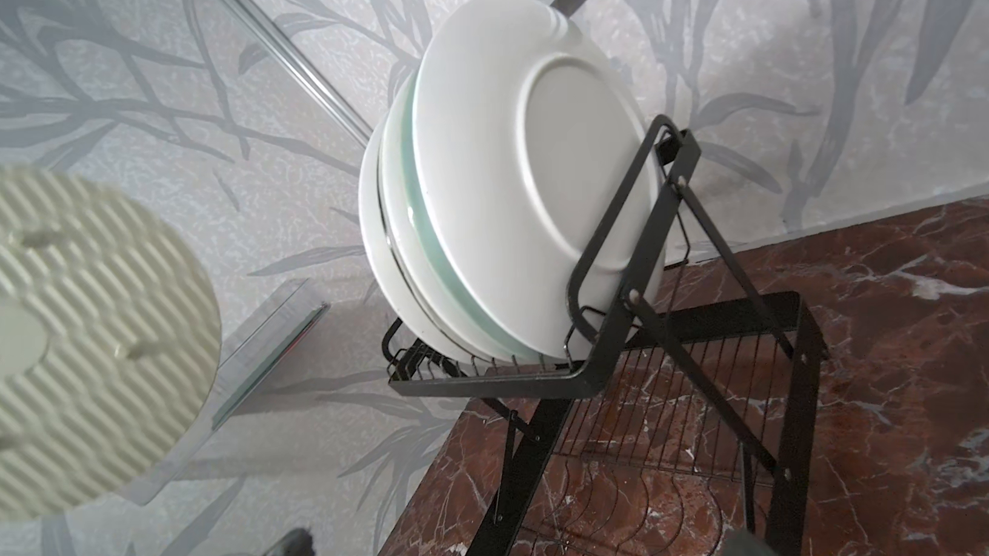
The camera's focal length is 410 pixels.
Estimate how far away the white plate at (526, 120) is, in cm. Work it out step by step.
Actual size ≈ 10.9 cm
Opposite edges: (413, 131), (608, 202)
Size in the image = sqrt((608 - 413)^2 + (202 - 131)^2) = 208 px
Depth = focal length * actual size / size in the image = 410 * 10.9 / 208 = 21.5 cm
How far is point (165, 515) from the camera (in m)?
0.638
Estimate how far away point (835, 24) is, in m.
0.372
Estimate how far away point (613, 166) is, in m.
0.237
